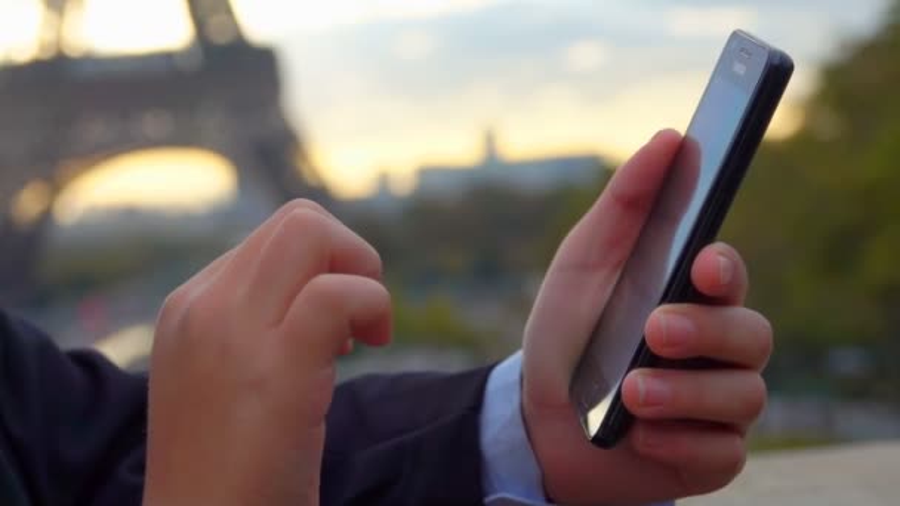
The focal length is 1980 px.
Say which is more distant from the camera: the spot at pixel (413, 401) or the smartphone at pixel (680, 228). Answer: The spot at pixel (413, 401) is more distant.
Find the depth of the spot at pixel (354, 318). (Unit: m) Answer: It's about 0.467 m away.
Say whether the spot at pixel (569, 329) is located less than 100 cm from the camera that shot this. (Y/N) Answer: Y
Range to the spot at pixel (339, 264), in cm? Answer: Looks like 48.0 cm.
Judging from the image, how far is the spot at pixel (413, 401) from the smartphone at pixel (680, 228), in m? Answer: Close to 0.160 m.
